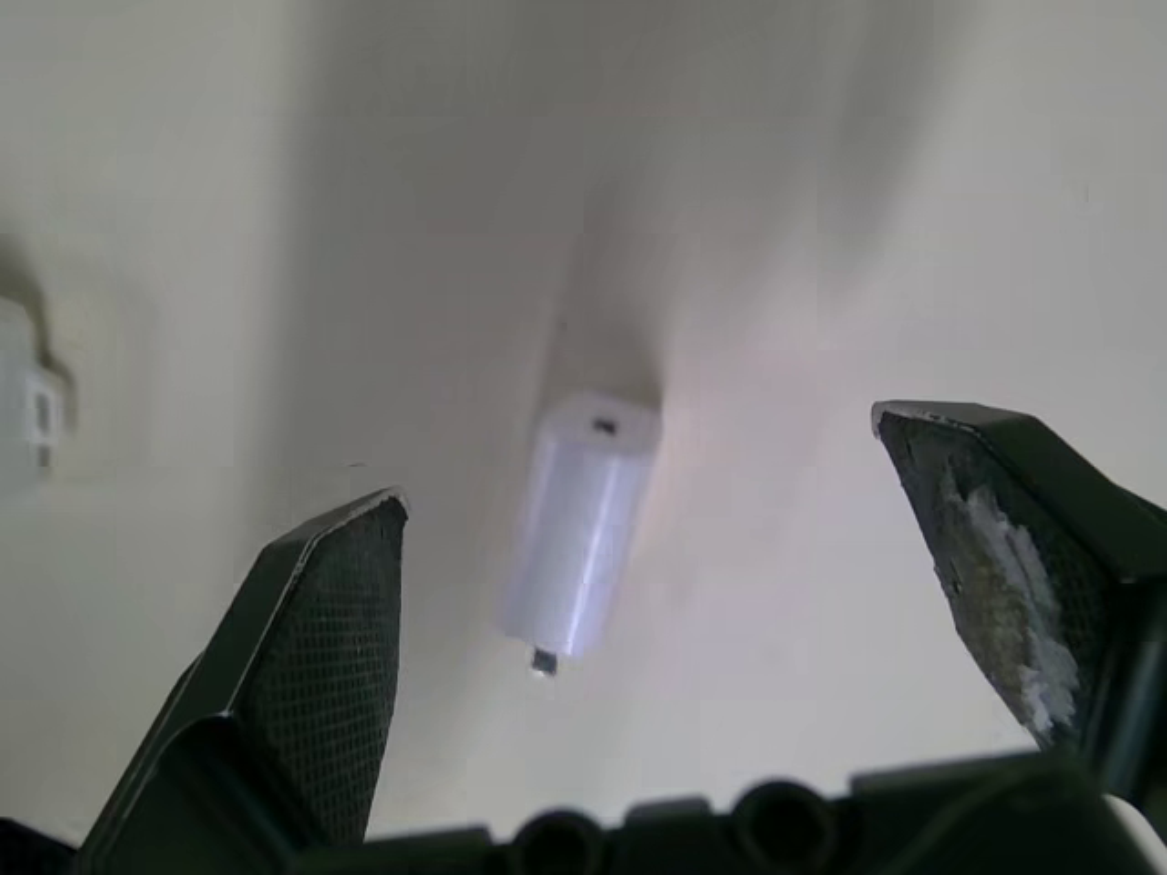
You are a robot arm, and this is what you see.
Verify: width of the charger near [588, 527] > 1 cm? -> yep
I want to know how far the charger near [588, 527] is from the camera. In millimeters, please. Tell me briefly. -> The depth of the charger near [588, 527] is 148 mm.
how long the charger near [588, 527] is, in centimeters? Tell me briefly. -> End to end, the charger near [588, 527] spans about 6.3 cm.
